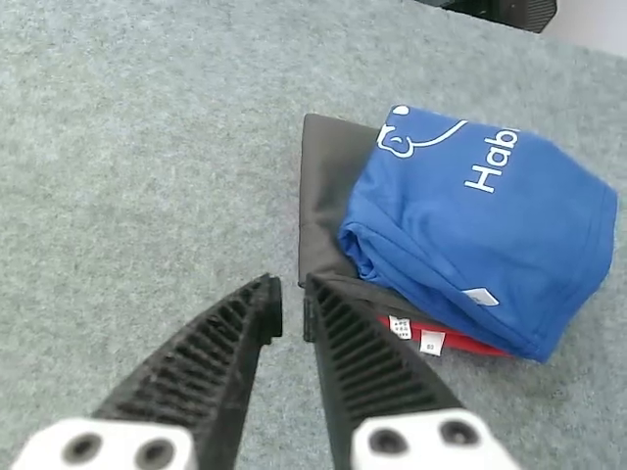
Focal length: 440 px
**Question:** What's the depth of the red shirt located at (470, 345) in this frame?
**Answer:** Roughly 30.4 centimeters

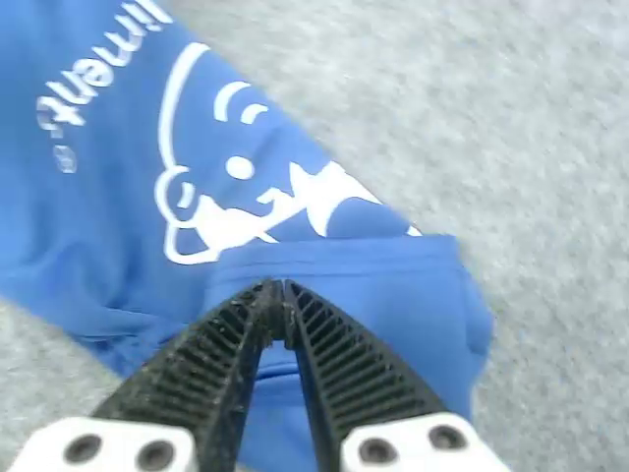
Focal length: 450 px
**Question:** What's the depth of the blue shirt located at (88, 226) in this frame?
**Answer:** Roughly 19.9 centimeters

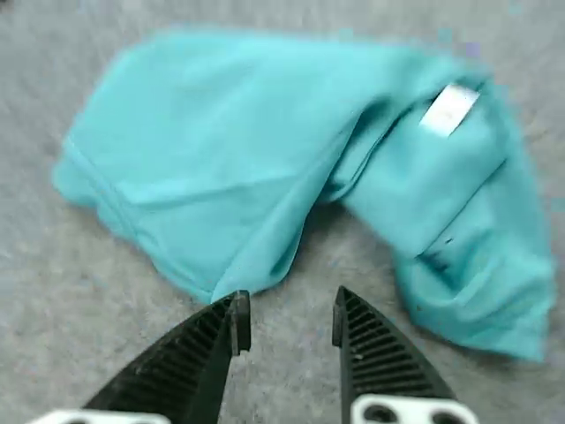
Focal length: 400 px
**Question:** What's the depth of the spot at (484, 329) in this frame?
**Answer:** Roughly 15.8 centimeters

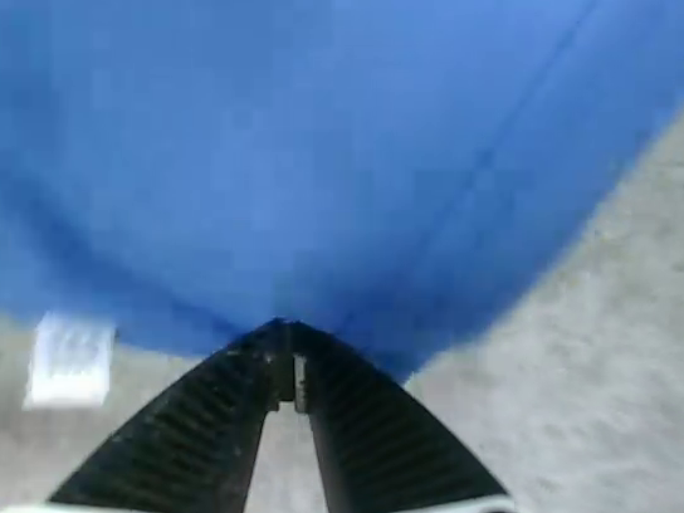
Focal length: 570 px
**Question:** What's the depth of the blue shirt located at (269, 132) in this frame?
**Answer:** Roughly 12.4 centimeters

